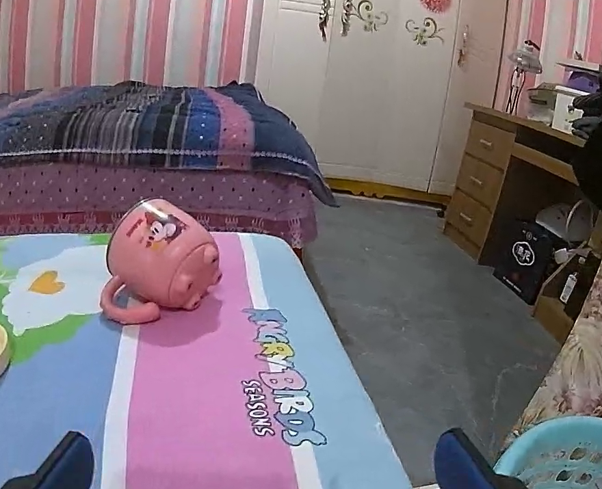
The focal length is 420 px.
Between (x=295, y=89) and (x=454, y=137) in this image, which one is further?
(x=454, y=137)

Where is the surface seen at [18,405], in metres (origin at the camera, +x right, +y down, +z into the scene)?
(-0.173, 0.094, 0.201)

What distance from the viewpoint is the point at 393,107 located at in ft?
8.073

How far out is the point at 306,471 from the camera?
203mm

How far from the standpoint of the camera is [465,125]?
8.487 feet

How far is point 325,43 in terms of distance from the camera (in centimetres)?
223.7

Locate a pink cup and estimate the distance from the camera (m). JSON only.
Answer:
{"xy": [161, 277], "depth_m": 0.296}

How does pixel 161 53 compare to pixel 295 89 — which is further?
pixel 161 53

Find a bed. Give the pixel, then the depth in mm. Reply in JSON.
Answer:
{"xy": [55, 148], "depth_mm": 930}

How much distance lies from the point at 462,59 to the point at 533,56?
28.17 inches

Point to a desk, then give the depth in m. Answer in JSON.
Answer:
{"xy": [499, 168], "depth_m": 1.808}

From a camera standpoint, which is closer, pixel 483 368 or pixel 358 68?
pixel 483 368

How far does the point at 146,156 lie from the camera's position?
3.207ft

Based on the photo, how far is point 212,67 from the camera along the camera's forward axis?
8.933 feet

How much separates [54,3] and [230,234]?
2967mm

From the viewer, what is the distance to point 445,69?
241.7 centimetres

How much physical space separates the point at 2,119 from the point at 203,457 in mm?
1286

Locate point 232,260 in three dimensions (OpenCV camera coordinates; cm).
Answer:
(-6.6, 1.5, 40.5)

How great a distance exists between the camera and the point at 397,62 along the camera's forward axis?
92.77 inches

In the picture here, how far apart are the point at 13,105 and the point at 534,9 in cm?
292.6
